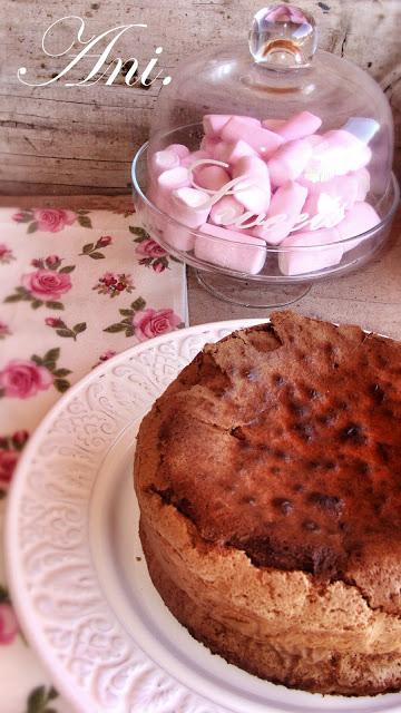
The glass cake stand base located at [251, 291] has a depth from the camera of 72 cm.
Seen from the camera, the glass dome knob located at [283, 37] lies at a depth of 67 cm.
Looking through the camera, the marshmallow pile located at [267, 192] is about 65 cm away.
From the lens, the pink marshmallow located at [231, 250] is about 65 cm away.
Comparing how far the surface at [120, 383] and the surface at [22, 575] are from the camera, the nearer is the surface at [22, 575].
